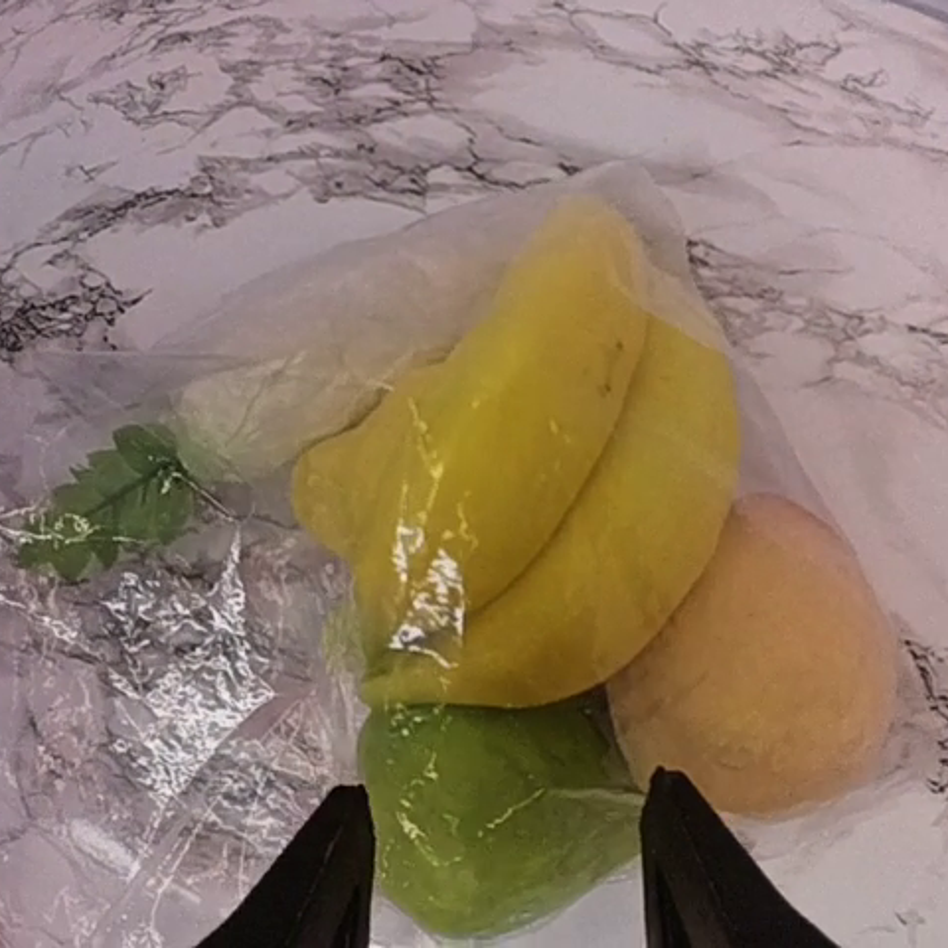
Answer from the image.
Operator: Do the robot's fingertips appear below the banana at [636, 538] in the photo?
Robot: Yes.
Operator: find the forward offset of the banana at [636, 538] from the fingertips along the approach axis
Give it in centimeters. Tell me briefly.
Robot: 4.8 centimetres.
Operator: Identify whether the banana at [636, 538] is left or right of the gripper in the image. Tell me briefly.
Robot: The answer is right.
